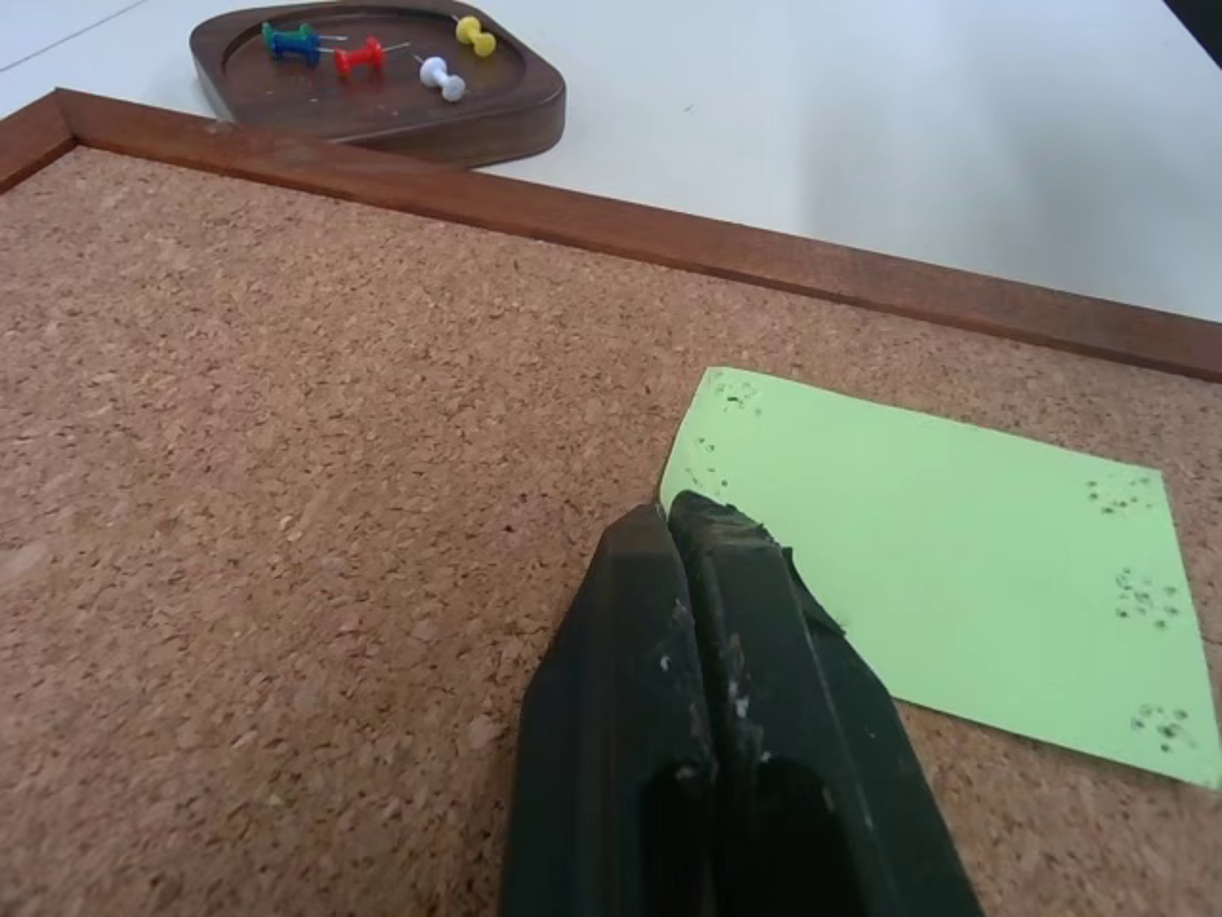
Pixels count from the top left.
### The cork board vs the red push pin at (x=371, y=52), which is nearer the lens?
The cork board.

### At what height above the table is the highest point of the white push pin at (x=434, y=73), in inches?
0.6 in.

